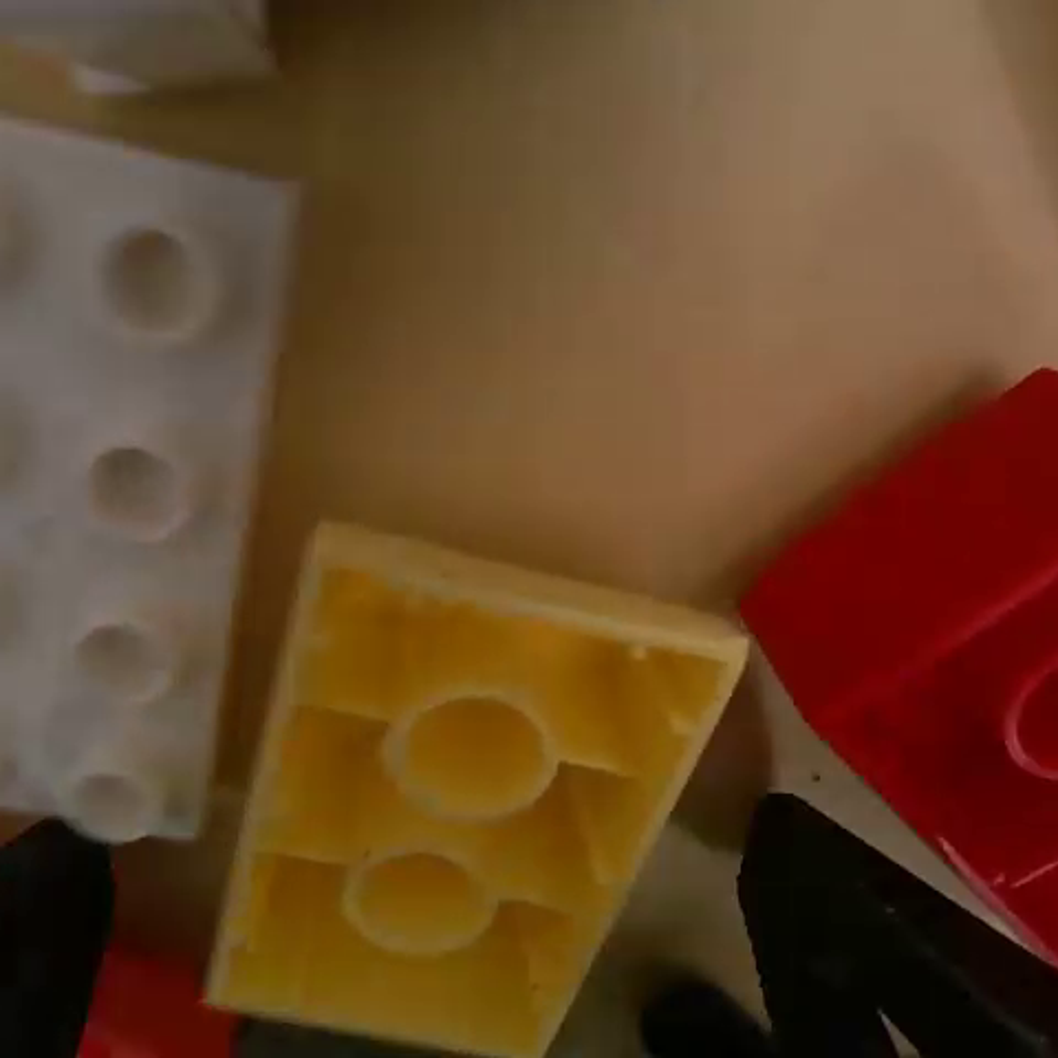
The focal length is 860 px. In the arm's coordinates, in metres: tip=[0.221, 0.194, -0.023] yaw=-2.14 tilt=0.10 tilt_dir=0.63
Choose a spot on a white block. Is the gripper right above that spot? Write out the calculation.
White block: pixel (69, 296)
Where the gripper would land: (428, 849)
Offset right in the image ~ -0.027 m
Offset up in the image ~ 0.060 m
Image right, in the arm's axes = (cos(yaw), sin(yaw)) = (cos(-2.14), sin(-2.14)) = (-0.539, -0.842)
Image up, in the arm's axes = (-sin(yaw), cos(yaw)) = (0.842, -0.539)
Move = offset right * image right + offset up * image up = -0.027 * (-0.539, -0.842) + 0.060 * (0.842, -0.539) = (0.065, -0.010) m
New position = tip + move = (0.221, 0.194) + (0.065, -0.010) = (0.286, 0.184) m
Distance to move = sqrt(0.065**2 + (-0.010)**2) = 0.066 m
Lined up (within 0.02 m)? 0.066 >= 0.02, so no
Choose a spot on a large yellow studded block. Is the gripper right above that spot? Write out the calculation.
Large yellow studded block: pixel (486, 732)
Where the gripper would land: (428, 849)
Offset right in the image ~ 0.005 m
Offset up in the image ~ 0.023 m
Image right, in the arm's axes = (cos(yaw), sin(yaw)) = (cos(-2.14), sin(-2.14)) = (-0.539, -0.842)
Image up, in the arm's axes = (-sin(yaw), cos(yaw)) = (0.842, -0.539)
Move = offset right * image right + offset up * image up = 0.005 * (-0.539, -0.842) + 0.023 * (0.842, -0.539) = (0.017, -0.017) m
New position = tip + move = (0.221, 0.194) + (0.017, -0.017) = (0.238, 0.177) m
Distance to move = sqrt(0.017**2 + (-0.017)**2) = 0.024 m
Lined up (within 0.02 m)? 0.024 >= 0.02, so no
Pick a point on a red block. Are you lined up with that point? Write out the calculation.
Red block: pixel (931, 622)
Where the gripper would land: (428, 849)
Offset right in the image ~ 0.039 m
Offset up in the image ~ 0.037 m
Image right, in the arm's axes = (cos(yaw), sin(yaw)) = (cos(-2.14), sin(-2.14)) = (-0.539, -0.842)
Image up, in the arm's axes = (-sin(yaw), cos(yaw)) = (0.842, -0.539)
Move = offset right * image right + offset up * image up = 0.039 * (-0.539, -0.842) + 0.037 * (0.842, -0.539) = (0.010, -0.053) m
New position = tip + move = (0.221, 0.194) + (0.010, -0.053) = (0.231, 0.141) m
Distance to move = sqrt(0.010**2 + (-0.053)**2) = 0.054 m
Lined up (within 0.02 m)? 0.054 >= 0.02, so no
